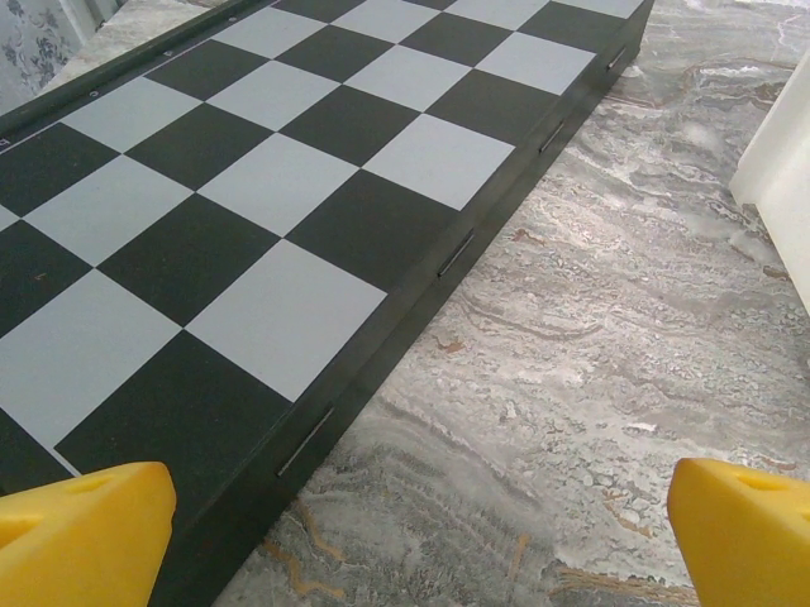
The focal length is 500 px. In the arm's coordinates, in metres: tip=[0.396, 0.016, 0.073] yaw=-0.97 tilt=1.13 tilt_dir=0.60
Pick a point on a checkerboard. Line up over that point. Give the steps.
Checkerboard: at (190, 190)
Where the gripper would land: (419, 559)
Error right in the picture: about -0.077 m
Error up in the picture: about 0.105 m
Picture right, in the arm's axes = (cos(yaw), sin(yaw)) = (cos(-0.97), sin(-0.97)) = (0.565, -0.825)
Picture up, in the arm's axes = (-sin(yaw), cos(yaw)) = (0.825, 0.565)
Move = error right * picture right + error up * picture up = -0.077 * (0.565, -0.825) + 0.105 * (0.825, 0.565) = (0.043, 0.123) m
New position = tip + move = (0.396, 0.016) + (0.043, 0.123) = (0.439, 0.139) m
Distance to move = sqrt(0.043^2 + 0.123^2) = 0.130 m
Lined up to begin with (within 0.02 m)? 0.130 >= 0.02, so no
